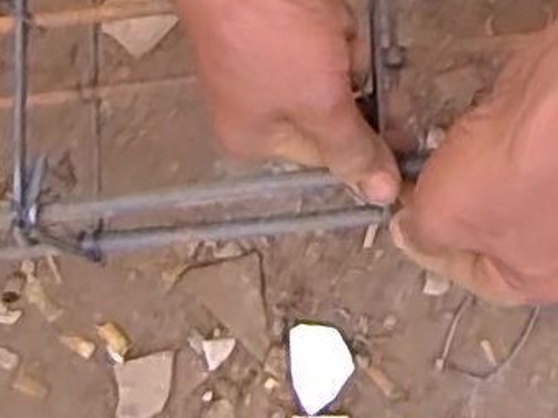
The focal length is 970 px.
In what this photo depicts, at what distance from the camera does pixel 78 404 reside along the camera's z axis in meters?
0.69

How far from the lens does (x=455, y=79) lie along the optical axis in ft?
2.27

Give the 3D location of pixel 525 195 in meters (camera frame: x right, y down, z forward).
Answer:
(0.086, -0.005, 0.327)

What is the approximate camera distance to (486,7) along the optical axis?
2.289ft

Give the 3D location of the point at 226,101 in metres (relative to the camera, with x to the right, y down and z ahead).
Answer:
(-0.019, -0.041, 0.368)

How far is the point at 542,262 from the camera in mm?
345

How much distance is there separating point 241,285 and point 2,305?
166mm

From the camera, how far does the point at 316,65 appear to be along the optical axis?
1.183 ft

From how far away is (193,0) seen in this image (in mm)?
343

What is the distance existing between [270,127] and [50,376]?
36.8 cm

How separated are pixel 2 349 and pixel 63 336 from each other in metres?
0.04

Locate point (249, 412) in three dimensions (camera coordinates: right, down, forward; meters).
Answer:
(-0.017, 0.135, 0.668)

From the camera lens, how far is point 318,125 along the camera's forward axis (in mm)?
369

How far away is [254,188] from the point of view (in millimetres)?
429

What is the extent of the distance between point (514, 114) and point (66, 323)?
1.484 ft

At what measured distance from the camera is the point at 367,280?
2.202ft
